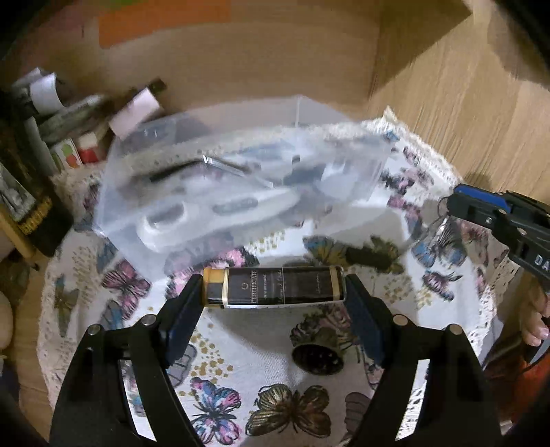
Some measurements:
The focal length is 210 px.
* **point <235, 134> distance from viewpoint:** 28.1 cm
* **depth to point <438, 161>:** 28.3 cm
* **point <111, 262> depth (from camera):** 14.9 cm
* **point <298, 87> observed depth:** 33.6 cm
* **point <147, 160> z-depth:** 22.0 cm
